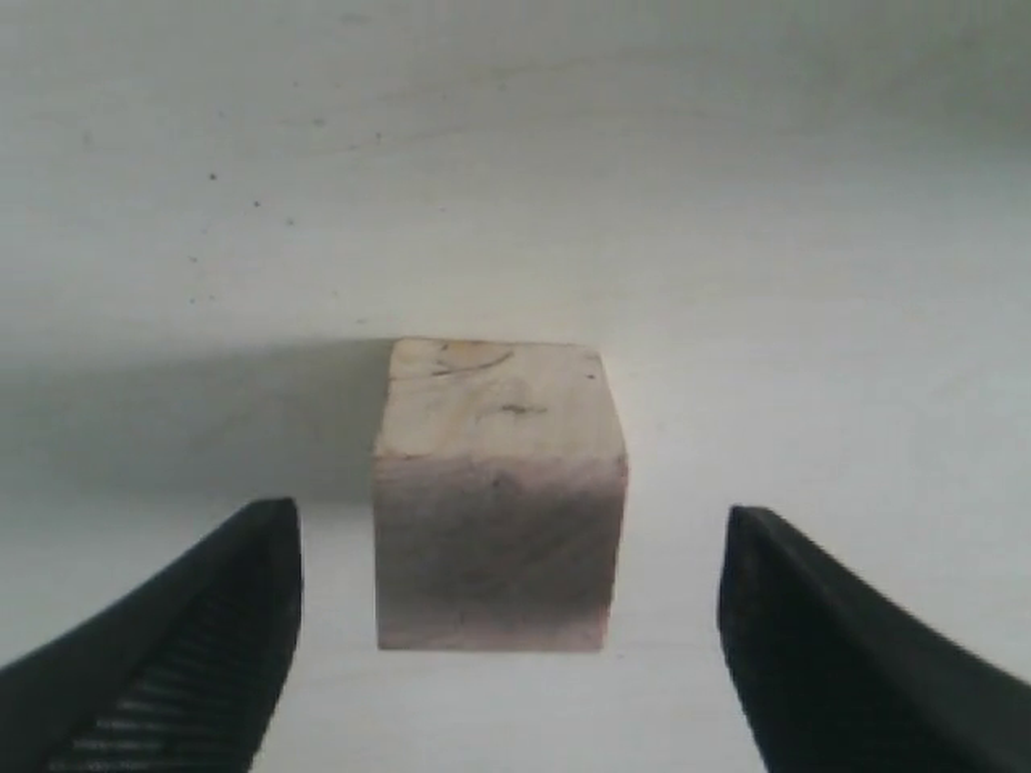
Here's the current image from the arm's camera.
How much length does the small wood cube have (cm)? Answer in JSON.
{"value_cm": 5.4}
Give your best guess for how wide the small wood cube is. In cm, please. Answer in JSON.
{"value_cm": 3.7}
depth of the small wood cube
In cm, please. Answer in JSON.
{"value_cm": 11.7}
